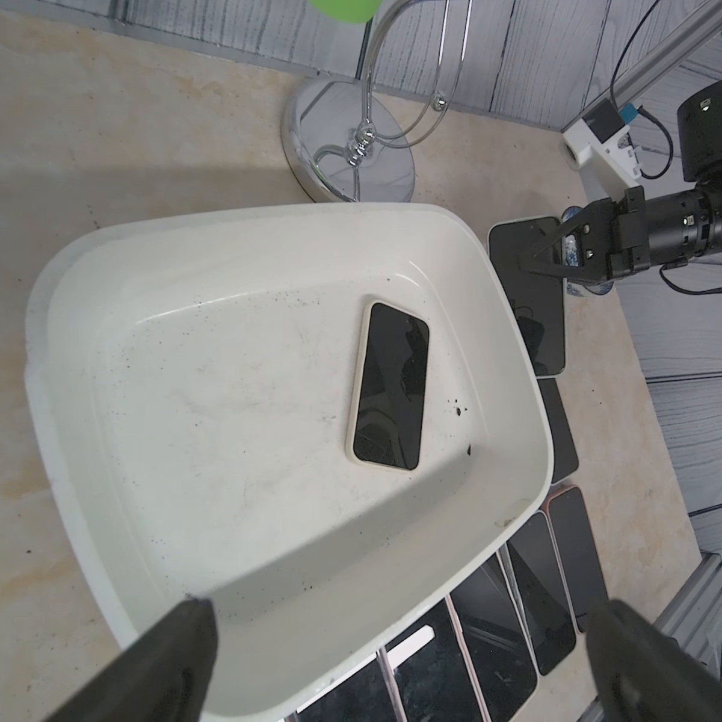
Question: How far forward, along the gripper's axis, is the box near (x=231, y=410) from the tips of the jaws?
Answer: Around 20.3 cm to go.

Question: Measure the sideways offset of the box near (x=231, y=410) from the jaws.
Answer: 11.8 cm to the left, approximately.

